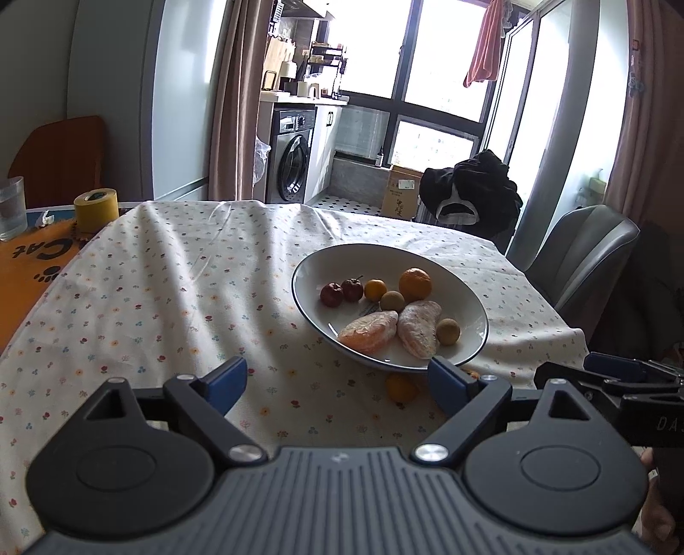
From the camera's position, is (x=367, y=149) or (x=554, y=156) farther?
(x=367, y=149)

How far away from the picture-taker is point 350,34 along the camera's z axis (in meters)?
2.217

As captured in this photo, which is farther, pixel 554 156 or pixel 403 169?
pixel 403 169

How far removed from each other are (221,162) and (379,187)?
1.827m

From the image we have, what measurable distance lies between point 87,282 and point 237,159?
1020 millimetres

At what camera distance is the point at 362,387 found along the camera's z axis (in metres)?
0.259

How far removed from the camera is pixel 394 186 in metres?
2.434

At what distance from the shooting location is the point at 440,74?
7.181ft

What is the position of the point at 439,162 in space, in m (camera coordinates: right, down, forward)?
(0.921, -1.115, 2.641)

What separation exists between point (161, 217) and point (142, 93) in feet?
1.953

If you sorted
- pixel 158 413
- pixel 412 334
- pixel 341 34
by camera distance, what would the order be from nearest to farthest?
pixel 158 413
pixel 412 334
pixel 341 34

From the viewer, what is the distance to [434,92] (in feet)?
7.538

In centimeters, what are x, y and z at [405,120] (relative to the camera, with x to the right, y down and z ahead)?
(60.5, -146.4, 252.0)

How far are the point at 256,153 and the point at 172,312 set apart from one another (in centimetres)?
131.6

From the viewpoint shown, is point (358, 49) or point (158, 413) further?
point (358, 49)

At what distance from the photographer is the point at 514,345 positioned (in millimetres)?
325

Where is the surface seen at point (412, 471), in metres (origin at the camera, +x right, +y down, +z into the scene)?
(0.015, 0.037, 0.053)

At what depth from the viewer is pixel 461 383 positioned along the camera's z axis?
0.105 metres

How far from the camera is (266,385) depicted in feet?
0.790

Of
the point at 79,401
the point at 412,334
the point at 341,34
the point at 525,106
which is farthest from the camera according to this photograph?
the point at 341,34

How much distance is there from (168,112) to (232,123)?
0.318 m

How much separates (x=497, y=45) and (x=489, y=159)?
110.1 centimetres

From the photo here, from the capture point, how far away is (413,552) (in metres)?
0.034
